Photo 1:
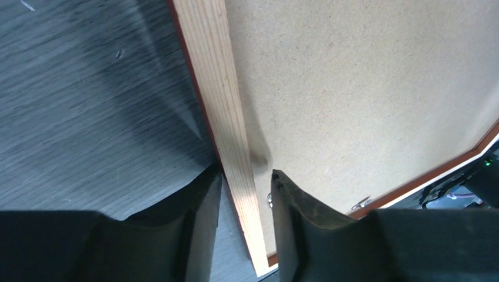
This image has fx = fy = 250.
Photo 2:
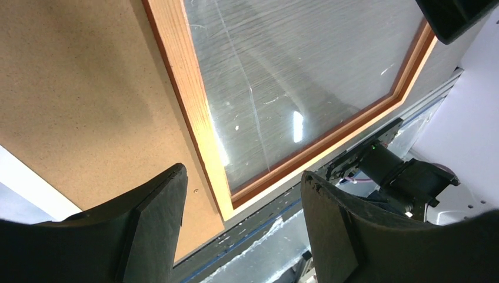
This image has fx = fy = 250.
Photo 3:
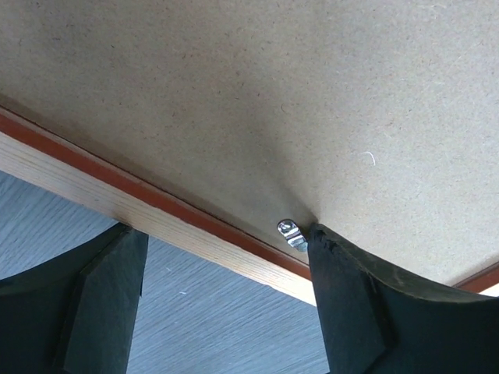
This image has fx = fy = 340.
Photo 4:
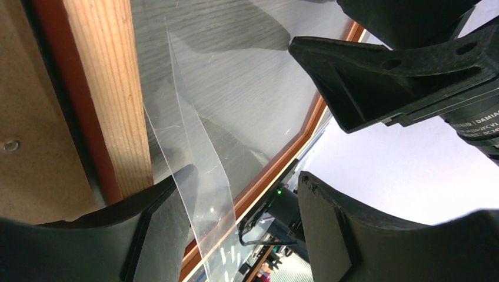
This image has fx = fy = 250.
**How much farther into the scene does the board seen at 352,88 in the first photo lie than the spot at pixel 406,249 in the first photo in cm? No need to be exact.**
11 cm

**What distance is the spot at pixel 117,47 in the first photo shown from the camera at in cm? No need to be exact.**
9 cm

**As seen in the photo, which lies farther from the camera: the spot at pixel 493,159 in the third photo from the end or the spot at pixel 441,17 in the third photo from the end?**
the spot at pixel 493,159 in the third photo from the end

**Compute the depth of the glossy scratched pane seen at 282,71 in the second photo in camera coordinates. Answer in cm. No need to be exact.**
22 cm

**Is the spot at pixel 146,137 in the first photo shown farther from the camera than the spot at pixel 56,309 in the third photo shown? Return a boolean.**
true

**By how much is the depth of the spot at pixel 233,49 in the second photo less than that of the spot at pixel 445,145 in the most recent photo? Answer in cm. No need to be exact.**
38 cm

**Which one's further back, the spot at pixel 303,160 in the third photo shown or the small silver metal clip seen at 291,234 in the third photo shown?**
the small silver metal clip seen at 291,234 in the third photo shown

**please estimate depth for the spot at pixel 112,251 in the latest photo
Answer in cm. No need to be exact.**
6 cm

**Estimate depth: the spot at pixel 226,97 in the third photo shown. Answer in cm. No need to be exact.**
11 cm

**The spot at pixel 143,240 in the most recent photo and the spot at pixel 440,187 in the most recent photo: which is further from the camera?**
the spot at pixel 440,187 in the most recent photo

